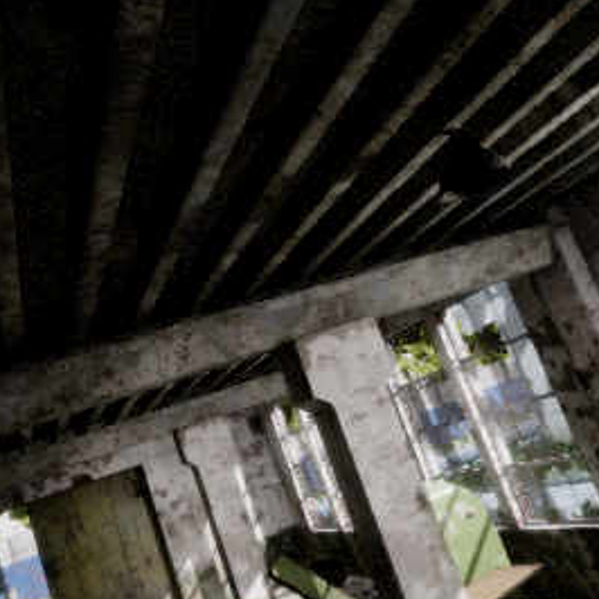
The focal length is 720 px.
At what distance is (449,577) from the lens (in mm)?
6188

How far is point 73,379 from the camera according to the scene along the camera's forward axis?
5.69 metres

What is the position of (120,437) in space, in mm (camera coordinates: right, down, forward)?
(-2913, 2252, 11476)

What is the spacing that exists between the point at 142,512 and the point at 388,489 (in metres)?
12.5

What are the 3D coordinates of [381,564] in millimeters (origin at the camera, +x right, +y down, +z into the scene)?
(691, 2291, 6252)

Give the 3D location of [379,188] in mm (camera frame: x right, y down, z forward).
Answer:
(541, -765, 5037)

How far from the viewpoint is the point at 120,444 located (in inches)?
452

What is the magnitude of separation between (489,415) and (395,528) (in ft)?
14.9

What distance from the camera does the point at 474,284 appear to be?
7348 millimetres

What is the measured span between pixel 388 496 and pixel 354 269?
7.57ft

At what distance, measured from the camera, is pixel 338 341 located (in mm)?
6518

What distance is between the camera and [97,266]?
174 inches

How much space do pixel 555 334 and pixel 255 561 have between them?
6.13m

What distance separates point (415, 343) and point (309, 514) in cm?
3804

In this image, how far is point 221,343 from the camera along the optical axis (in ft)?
20.4

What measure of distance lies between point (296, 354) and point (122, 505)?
1249 cm

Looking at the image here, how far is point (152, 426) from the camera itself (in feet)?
38.3

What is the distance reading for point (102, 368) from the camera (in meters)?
5.79
